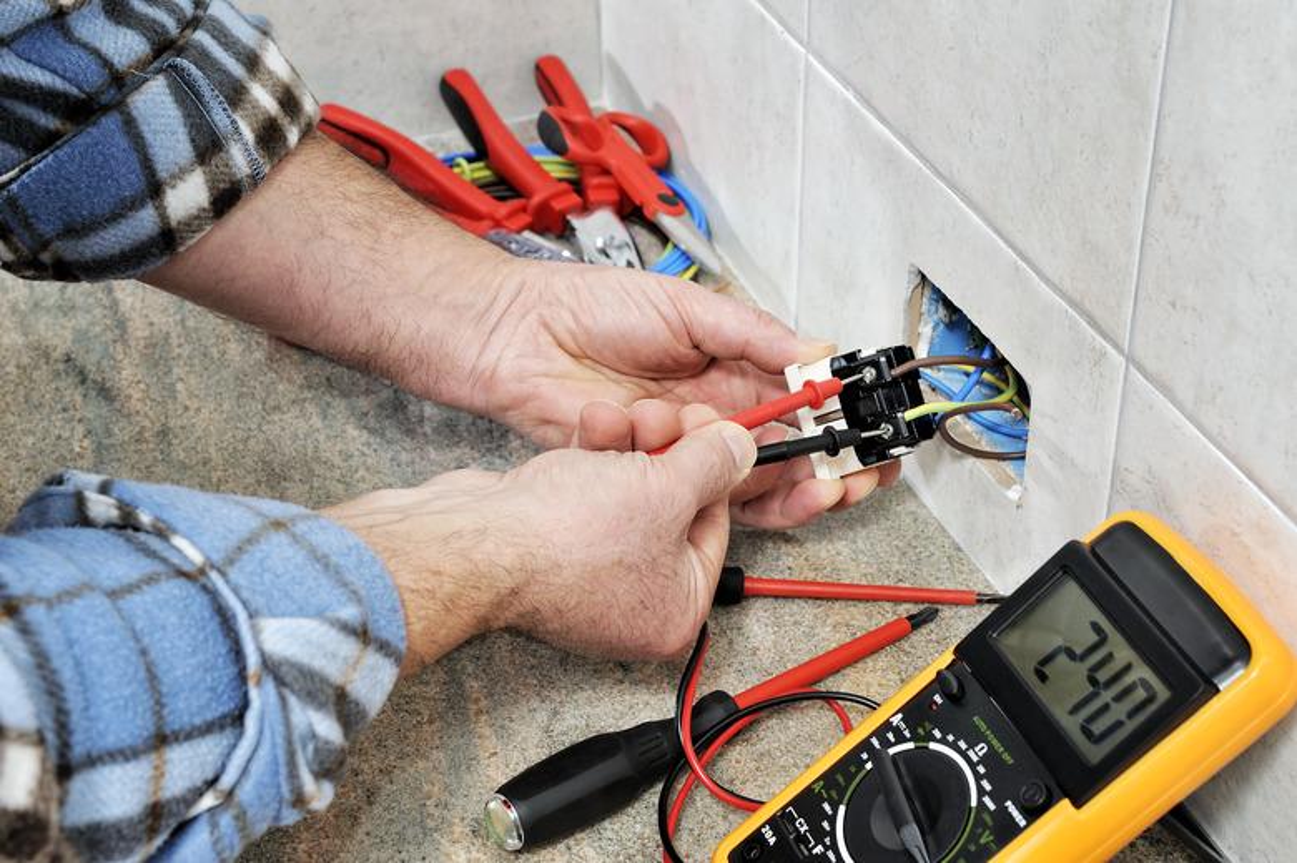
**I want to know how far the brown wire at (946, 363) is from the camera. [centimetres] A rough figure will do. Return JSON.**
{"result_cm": 88}

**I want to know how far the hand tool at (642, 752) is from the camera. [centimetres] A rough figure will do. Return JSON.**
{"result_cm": 84}

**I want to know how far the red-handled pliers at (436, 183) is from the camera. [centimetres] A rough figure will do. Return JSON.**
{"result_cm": 112}

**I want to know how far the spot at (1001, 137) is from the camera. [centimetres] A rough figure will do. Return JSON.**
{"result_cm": 81}

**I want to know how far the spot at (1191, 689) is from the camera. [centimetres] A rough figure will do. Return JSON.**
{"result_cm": 74}

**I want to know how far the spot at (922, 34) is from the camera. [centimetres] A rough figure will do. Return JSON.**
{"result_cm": 85}

